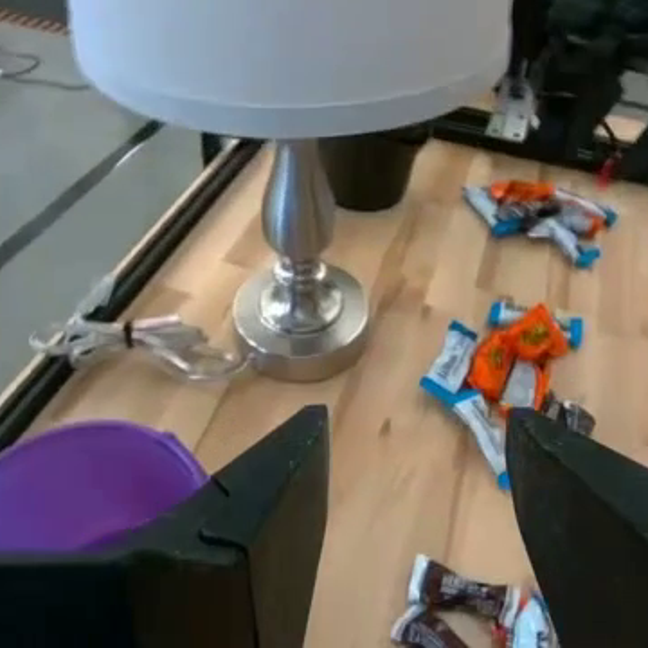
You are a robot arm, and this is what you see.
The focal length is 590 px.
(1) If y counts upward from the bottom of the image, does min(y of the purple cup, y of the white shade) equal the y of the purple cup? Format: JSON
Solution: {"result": "yes"}
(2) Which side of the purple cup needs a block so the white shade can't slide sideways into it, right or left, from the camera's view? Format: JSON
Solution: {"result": "right"}
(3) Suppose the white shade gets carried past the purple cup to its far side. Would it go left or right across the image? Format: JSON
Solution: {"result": "left"}
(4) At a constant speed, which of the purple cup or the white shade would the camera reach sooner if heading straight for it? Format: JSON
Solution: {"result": "the white shade"}
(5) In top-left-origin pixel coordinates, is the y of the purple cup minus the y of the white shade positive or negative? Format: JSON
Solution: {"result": "positive"}
